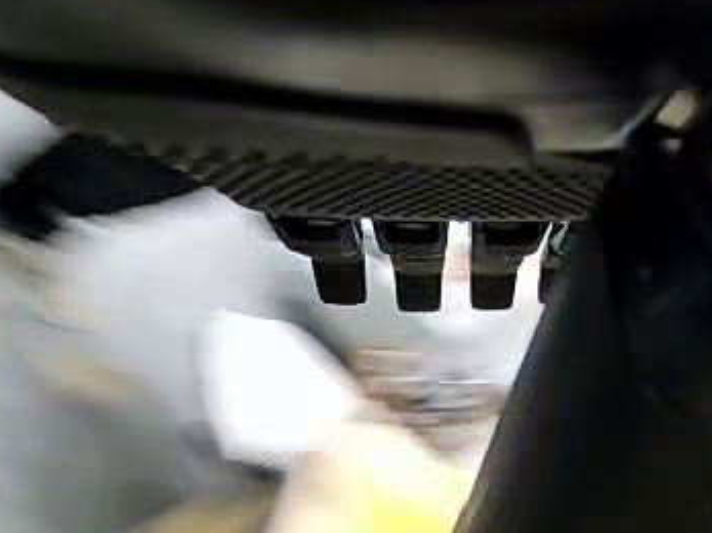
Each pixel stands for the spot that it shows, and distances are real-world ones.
The vector from the spot at pixel x=567, y=269 to the spot at pixel x=419, y=119 has a length of 2.0 cm.
The direct distance between the spot at pixel x=415, y=195 and the spot at pixel x=522, y=511 works out to 4.2 cm.
Going straight from the spot at pixel x=559, y=513 to the spot at pixel x=1, y=9 covers 6.2 cm.
The depth at the spot at pixel x=1, y=9 is 5.6 cm.
The depth of the spot at pixel x=419, y=119 is 5.6 cm.
